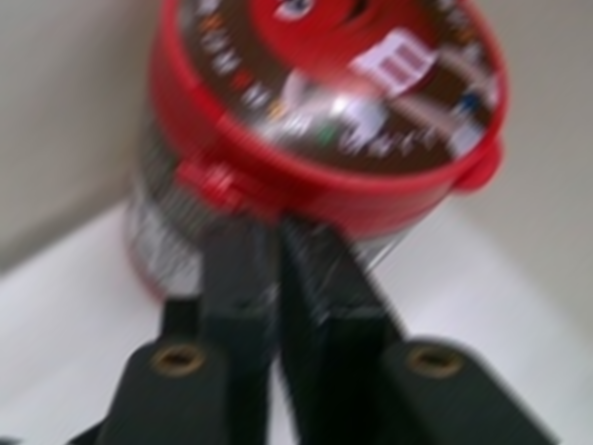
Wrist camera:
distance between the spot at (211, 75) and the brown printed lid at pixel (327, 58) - 2.5 cm
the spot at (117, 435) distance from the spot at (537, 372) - 15.9 cm
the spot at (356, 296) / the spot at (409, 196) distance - 4.6 cm
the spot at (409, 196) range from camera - 12.4 cm
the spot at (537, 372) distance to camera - 18.9 cm
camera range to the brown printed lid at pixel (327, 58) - 13.0 cm
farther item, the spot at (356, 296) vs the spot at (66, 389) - The spot at (66, 389)
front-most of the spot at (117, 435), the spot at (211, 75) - The spot at (117, 435)
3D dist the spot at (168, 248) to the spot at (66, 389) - 4.8 cm
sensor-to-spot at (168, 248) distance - 14.1 cm
